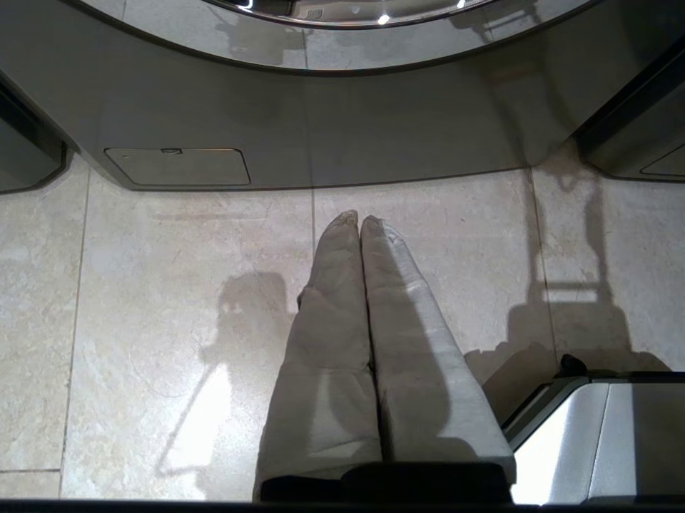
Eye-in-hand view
pixel (276,217) depth value = 688 mm
the pale floor tiles at (3,320) to pixel (33,219) dist = 150 mm
pixel (361,26) distance from lens = 356 mm
